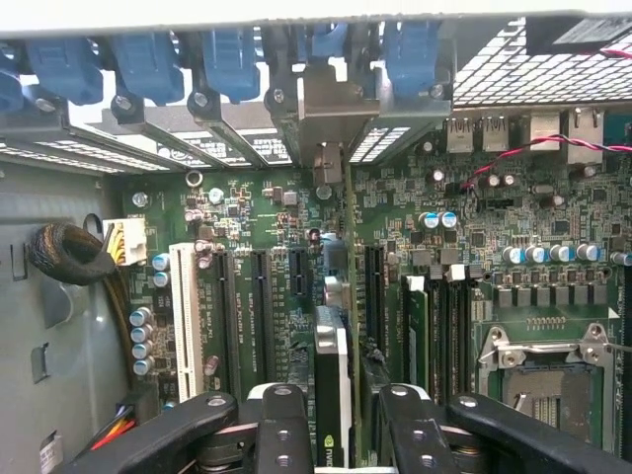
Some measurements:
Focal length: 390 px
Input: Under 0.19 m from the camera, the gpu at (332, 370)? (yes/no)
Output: yes
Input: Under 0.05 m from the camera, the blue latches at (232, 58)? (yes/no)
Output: no
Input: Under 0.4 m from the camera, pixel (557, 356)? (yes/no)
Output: yes
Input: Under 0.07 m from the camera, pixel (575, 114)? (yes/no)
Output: no
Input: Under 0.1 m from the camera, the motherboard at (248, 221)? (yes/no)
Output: no
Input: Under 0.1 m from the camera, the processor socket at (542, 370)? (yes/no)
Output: no
